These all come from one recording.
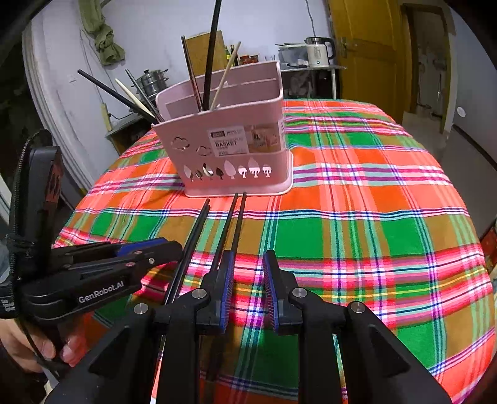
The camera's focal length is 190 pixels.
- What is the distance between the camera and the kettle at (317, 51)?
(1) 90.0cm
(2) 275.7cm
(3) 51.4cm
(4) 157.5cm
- 1
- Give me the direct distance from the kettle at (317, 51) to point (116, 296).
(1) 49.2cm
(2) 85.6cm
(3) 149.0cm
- 3
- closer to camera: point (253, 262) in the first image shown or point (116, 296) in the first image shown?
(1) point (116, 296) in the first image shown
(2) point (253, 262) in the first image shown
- 1
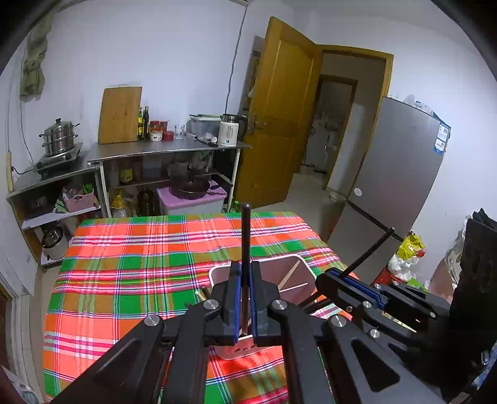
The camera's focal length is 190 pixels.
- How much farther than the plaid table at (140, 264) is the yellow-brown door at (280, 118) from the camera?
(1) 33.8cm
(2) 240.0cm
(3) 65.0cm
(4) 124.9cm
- 4
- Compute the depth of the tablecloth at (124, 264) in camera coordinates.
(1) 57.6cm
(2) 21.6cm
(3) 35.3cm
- 3
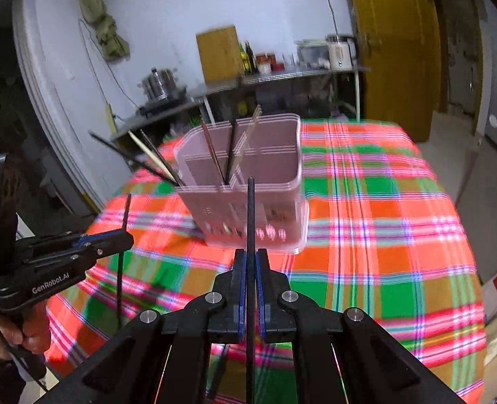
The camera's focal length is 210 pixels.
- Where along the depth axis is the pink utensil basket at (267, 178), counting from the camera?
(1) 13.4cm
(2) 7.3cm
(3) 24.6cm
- 3
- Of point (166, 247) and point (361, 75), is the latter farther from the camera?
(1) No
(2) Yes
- 2
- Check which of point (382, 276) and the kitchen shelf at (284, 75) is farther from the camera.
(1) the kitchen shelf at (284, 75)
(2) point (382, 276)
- 1
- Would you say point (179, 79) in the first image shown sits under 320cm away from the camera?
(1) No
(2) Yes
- 2
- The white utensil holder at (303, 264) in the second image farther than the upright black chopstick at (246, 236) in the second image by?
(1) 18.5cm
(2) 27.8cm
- 1
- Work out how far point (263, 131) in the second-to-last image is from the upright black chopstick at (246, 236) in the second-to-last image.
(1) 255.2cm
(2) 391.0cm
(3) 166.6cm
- 3
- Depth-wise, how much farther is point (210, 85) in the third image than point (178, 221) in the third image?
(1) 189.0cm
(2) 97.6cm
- 2
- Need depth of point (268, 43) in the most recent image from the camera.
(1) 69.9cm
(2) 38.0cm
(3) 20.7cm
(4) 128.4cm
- 4
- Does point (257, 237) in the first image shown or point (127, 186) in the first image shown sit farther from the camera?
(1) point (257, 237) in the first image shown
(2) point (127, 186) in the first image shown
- 2
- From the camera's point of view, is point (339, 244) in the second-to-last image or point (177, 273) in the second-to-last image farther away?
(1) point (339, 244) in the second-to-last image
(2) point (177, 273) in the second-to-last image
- 1
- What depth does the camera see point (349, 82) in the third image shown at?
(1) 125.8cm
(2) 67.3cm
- 1
